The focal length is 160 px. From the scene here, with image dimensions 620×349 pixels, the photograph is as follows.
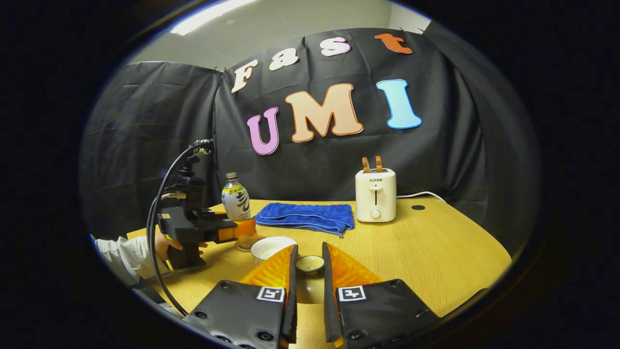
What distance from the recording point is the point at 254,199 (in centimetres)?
100.6

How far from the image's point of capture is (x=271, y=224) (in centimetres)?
48.6

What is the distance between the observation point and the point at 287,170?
88.9 cm

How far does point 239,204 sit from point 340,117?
660 millimetres

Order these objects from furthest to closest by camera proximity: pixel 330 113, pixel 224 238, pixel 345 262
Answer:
pixel 330 113 > pixel 224 238 > pixel 345 262

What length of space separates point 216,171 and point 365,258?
4.162ft

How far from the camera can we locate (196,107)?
0.939 meters

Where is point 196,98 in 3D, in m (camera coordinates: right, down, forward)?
(-1.055, -0.842, 0.924)

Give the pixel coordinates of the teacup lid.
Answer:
[310, 264]

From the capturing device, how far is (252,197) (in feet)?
3.318

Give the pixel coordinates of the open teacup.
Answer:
(271, 247)

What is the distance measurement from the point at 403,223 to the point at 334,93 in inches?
29.99

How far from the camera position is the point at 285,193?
0.916 metres

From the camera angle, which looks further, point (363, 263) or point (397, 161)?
point (397, 161)

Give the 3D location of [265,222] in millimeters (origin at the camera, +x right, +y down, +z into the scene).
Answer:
(-157, 169, 495)

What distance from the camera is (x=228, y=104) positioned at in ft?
3.468

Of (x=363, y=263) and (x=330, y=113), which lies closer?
(x=363, y=263)

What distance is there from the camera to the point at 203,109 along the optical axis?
3.300ft

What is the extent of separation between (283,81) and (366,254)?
3.674 feet
